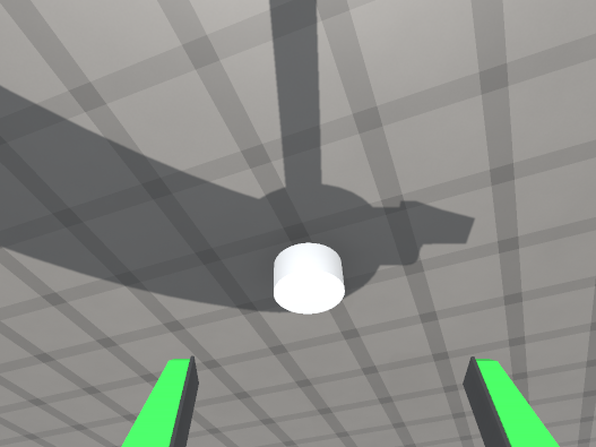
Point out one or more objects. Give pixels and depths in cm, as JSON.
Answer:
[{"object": "cap", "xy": [308, 278], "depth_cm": 22.1}]

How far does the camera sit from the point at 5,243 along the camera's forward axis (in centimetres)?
22.5

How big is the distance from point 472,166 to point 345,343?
146mm

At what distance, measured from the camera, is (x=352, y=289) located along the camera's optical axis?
0.840ft

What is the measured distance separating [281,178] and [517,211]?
0.113 meters

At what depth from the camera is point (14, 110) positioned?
174mm

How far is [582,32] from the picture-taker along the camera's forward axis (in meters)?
0.159

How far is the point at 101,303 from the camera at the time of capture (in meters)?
0.260

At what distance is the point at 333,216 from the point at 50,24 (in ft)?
0.444

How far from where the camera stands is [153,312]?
0.267 m

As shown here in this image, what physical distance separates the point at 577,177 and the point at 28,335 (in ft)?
1.020

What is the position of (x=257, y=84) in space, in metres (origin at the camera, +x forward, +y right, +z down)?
(0.169, -0.015, -0.052)

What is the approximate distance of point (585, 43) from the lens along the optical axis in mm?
162

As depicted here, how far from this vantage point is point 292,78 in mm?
168

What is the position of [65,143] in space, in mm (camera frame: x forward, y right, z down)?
(185, -95, -33)
